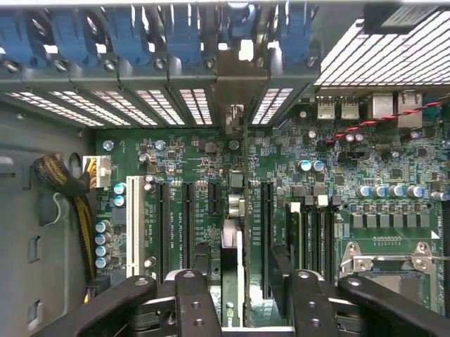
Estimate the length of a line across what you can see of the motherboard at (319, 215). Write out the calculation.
Physical size ~ 27.3 cm
Endpoints: (97, 215), (441, 215)
Size in pixels = 441 - 97 = 344 px
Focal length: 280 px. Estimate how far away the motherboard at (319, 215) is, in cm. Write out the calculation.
Depth = focal length * physical size / size in pixels = 280 * 27.3 / 344 = 22.2 cm
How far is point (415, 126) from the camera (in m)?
0.190
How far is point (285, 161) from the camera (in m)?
0.219
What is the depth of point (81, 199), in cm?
19.6
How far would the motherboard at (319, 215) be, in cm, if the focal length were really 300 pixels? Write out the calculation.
Depth = focal length * physical size / size in pixels = 300 * 27.3 / 344 = 23.8 cm
